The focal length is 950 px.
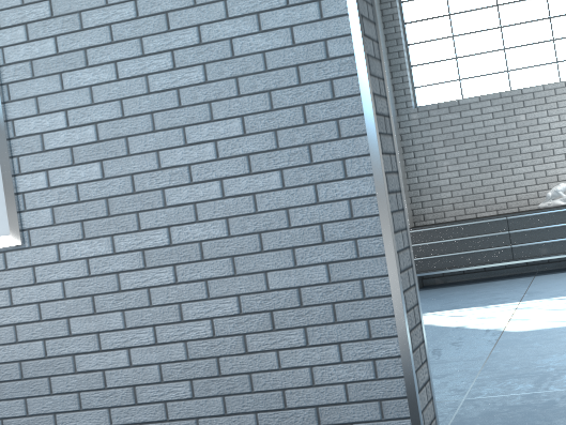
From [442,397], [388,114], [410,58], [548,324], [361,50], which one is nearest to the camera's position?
[361,50]

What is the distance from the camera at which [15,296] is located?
3825 mm

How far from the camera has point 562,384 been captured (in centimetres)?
472

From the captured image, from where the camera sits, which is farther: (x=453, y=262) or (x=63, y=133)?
(x=453, y=262)

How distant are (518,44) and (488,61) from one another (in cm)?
38

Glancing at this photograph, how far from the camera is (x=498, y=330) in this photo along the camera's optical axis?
6739 millimetres

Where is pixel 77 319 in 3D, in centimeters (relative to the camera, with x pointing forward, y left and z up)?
(374, 78, -41)

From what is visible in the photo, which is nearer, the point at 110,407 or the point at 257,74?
the point at 257,74

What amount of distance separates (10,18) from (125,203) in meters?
0.87

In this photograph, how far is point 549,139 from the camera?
33.3ft

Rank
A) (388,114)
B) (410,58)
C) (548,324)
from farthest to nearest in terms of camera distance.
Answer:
(410,58), (548,324), (388,114)

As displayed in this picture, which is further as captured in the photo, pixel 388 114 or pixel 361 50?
pixel 388 114

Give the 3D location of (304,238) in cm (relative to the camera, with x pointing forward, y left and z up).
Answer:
(343, -8, -9)

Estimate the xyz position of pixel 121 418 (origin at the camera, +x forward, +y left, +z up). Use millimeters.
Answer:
(3701, 608, -777)

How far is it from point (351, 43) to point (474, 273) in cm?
750

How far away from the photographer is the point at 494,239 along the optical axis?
9872 mm

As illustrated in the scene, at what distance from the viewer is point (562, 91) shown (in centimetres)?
1007

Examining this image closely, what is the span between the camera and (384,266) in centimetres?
334

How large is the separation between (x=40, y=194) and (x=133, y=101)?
1.74 feet

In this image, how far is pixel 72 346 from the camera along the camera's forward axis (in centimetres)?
375

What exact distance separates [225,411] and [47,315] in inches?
31.6

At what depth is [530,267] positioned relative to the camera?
1027cm

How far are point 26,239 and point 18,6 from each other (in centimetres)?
90
